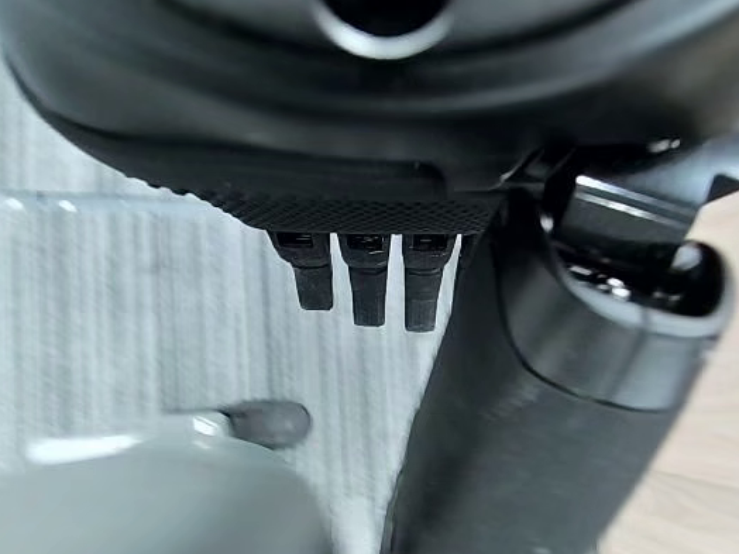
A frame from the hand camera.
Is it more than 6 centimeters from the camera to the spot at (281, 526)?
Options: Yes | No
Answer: Yes
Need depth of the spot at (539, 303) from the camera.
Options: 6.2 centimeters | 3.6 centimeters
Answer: 6.2 centimeters
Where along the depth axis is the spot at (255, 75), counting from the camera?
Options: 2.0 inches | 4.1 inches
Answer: 2.0 inches
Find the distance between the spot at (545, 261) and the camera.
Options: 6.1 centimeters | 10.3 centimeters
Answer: 6.1 centimeters
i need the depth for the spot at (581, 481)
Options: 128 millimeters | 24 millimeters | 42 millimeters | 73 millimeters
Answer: 73 millimeters
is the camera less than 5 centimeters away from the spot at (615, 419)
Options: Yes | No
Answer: No
